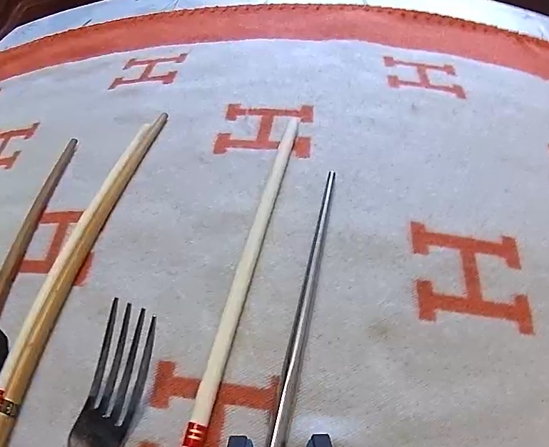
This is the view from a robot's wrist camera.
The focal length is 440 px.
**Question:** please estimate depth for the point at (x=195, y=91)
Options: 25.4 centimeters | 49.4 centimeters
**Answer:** 25.4 centimeters

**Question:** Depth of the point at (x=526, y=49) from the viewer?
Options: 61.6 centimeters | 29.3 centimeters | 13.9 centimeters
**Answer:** 29.3 centimeters

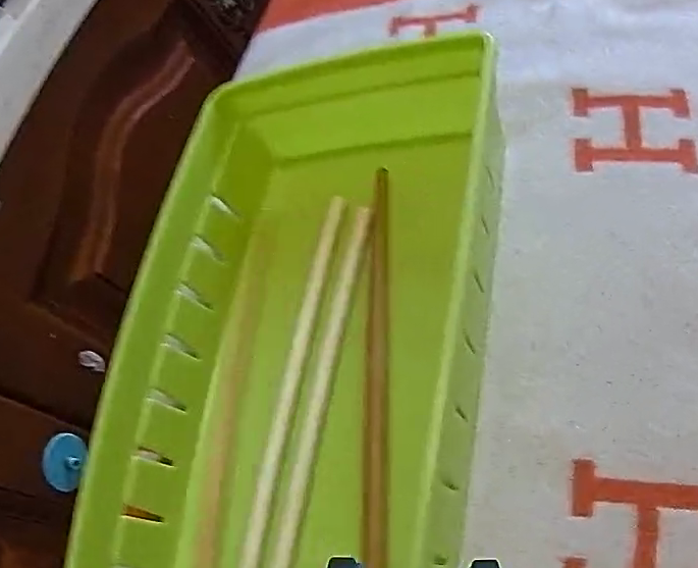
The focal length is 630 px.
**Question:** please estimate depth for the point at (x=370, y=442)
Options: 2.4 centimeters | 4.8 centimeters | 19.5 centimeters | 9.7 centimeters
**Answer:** 19.5 centimeters

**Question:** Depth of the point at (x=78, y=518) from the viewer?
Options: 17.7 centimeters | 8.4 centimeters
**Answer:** 17.7 centimeters

